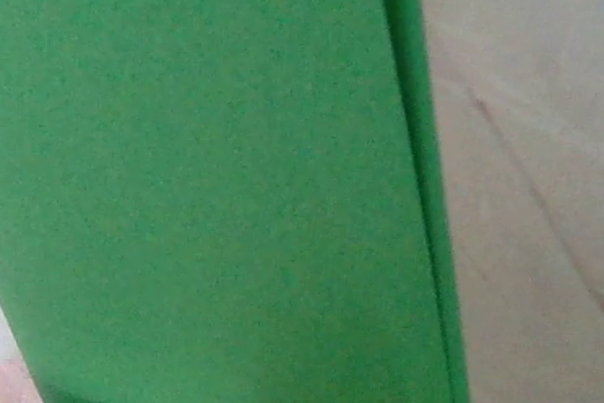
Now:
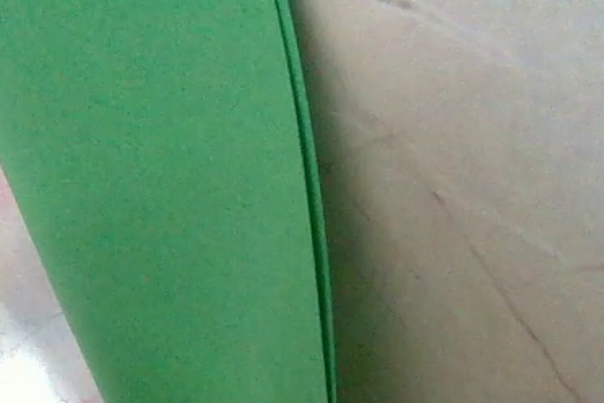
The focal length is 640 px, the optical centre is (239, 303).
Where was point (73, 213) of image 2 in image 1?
out of view
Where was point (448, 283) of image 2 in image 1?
[490, 237]
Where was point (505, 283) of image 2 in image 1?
[579, 240]
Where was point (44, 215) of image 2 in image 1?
out of view
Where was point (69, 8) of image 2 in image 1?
out of view
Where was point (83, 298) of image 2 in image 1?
[5, 240]
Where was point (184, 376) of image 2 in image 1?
[123, 340]
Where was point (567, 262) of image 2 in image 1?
out of view
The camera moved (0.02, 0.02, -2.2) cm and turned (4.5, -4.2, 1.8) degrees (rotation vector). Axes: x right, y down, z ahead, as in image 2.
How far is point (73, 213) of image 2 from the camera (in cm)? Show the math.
Same point in image 1: out of view, so can't triangulate
Depth ≈ 13.3 cm
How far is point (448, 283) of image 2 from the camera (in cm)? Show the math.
Same point in image 1: (490, 237)
Lens distortion: small
With the camera's turn undone = (490, 237) rotated by (-4.5, 4.2, -1.8) degrees = (543, 277)
Shift in x = 543 − 448 = 95 px
Pixels from centre = 543 − 239 = 304 px
Depth = (focal length × move right − pixels from centre × move ahead) / shift = (640 × 0.02 − 304 × (-2.2)) / 95 = (12.8 − (-668.8)) / 95 = 681.6 / 95 = 7.2 cm
